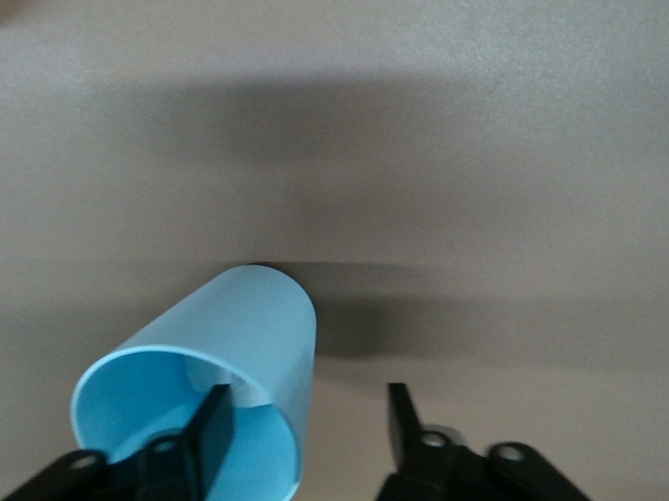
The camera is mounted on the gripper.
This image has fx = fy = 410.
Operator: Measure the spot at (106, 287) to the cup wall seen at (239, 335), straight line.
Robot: approx. 117 mm
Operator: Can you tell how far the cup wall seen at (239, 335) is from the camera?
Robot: approx. 133 mm
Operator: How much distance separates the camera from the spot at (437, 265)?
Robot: approx. 181 mm
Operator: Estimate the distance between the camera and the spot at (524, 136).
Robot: approx. 156 mm
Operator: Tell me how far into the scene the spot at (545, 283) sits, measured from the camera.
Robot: approx. 177 mm
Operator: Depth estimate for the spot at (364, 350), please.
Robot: approx. 203 mm
